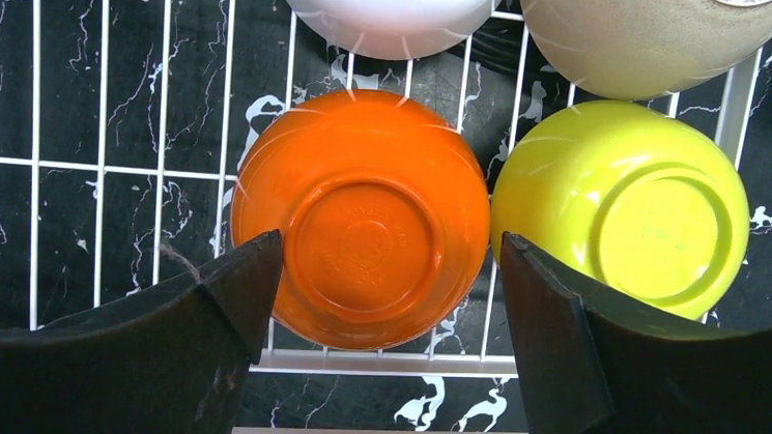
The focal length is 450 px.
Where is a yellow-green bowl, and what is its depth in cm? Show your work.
Location: (620, 193)
Endpoints: (506, 162), (747, 238)
Span in the image = sqrt((747 - 506)^2 + (238 - 162)^2) = 253 px
Actual span: about 10.0 cm
Distance = focal length * actual span / span in the image = 450 * 10.0 / 253 = 17.8 cm
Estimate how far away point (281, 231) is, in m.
0.152
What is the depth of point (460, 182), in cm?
17.4
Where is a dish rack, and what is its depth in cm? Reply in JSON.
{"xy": [483, 364], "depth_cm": 27.5}
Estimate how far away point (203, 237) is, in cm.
24.9
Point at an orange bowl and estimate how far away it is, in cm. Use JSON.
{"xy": [361, 179], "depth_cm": 15.0}
